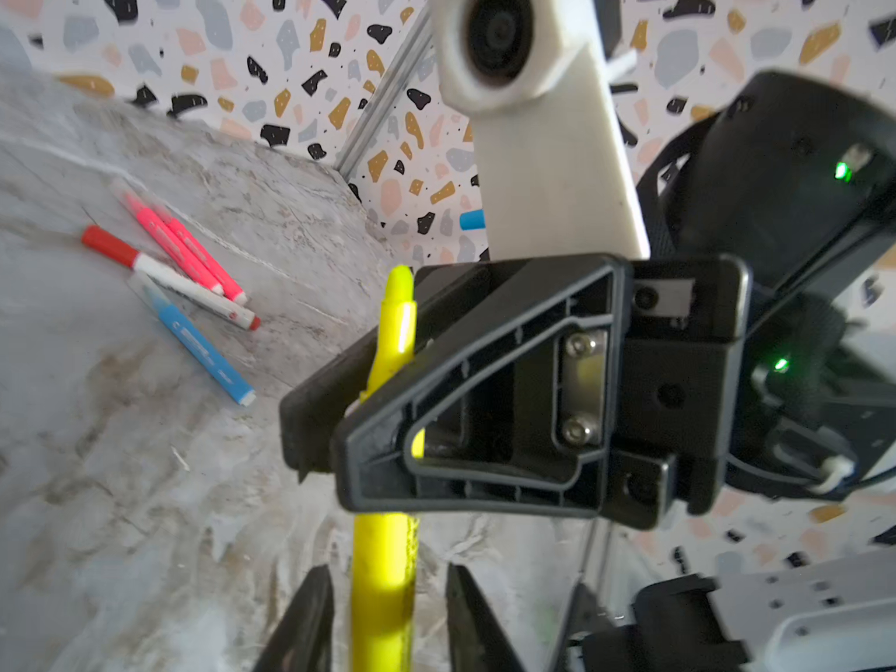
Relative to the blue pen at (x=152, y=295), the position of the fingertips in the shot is lower.
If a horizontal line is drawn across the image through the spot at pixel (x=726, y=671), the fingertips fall above it.
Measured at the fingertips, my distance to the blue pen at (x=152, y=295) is 31.2 cm.
